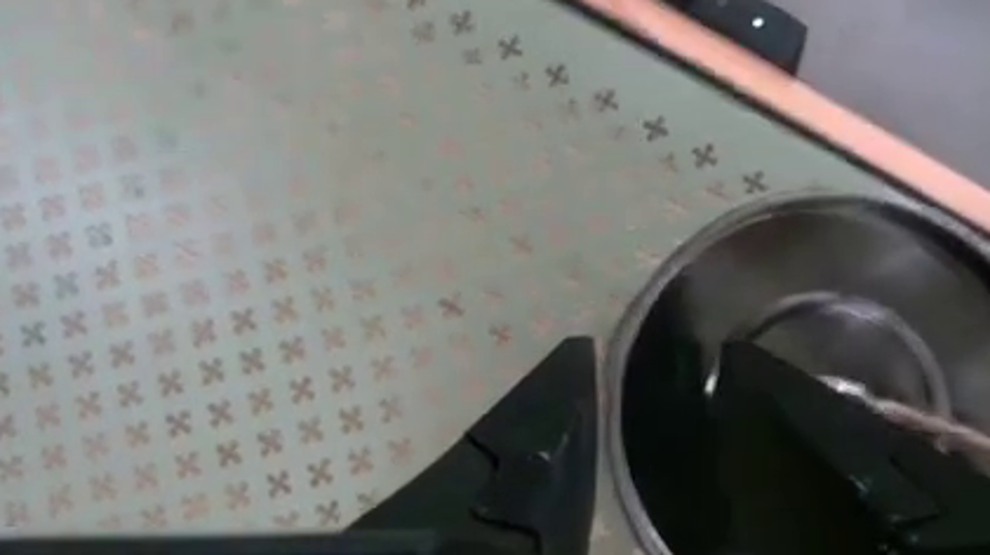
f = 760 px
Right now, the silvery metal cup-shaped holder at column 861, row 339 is 40 mm from the gripper tips.
